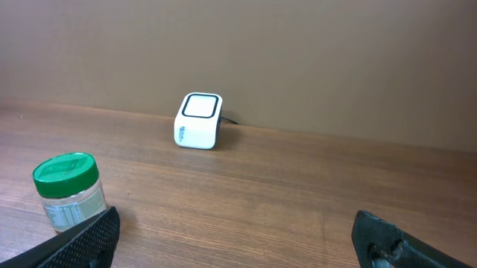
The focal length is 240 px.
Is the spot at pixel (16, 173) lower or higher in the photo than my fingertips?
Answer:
Higher
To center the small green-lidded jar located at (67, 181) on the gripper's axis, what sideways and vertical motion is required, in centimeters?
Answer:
Left: 19 centimeters; down: 9 centimeters
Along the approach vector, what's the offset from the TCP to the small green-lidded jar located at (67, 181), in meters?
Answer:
Approx. 0.15 meters
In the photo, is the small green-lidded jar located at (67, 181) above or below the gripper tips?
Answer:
Above
